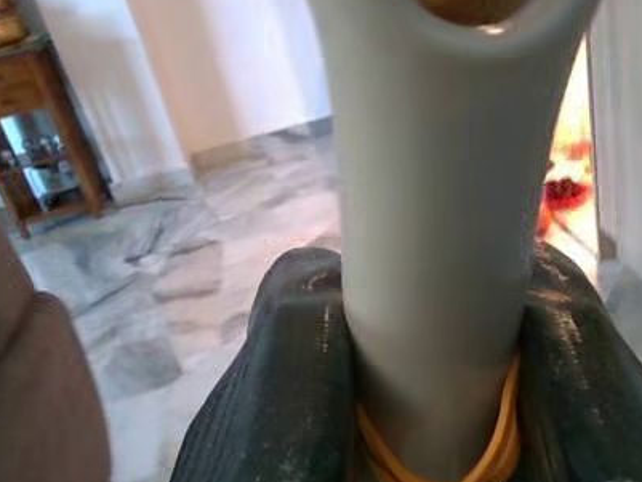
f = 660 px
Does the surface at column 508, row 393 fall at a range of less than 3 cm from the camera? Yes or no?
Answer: No
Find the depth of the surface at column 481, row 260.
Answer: 6.2 cm
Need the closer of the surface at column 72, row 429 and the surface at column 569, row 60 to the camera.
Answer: The surface at column 569, row 60
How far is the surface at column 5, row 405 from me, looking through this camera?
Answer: 84.7 cm
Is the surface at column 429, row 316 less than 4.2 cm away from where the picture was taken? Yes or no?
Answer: No
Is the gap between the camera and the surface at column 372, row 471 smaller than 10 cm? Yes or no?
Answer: Yes
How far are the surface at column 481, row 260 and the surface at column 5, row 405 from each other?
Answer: 90.9 cm
